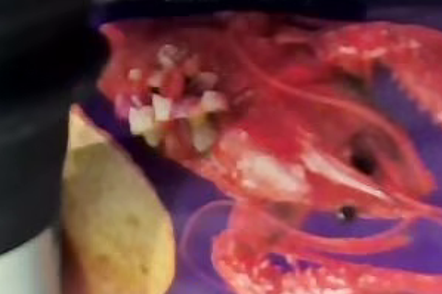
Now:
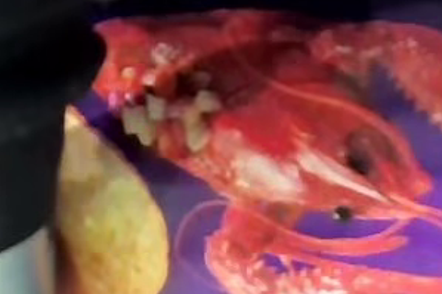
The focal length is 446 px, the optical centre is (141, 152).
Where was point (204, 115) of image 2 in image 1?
moved
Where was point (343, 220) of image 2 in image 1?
moved
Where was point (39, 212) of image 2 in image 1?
on the gripper
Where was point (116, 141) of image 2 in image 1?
moved
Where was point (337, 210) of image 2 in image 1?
moved
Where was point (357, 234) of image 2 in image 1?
moved
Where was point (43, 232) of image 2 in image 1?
on the gripper
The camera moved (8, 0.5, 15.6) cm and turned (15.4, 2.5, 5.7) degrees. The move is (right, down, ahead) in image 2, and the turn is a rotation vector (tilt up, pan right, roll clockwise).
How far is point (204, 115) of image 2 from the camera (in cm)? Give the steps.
Same point in image 1: it moved, so can't triangulate
Estimated depth: about 7.4 cm
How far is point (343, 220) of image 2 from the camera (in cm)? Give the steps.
Same point in image 1: it moved, so can't triangulate
Estimated depth: about 7.5 cm
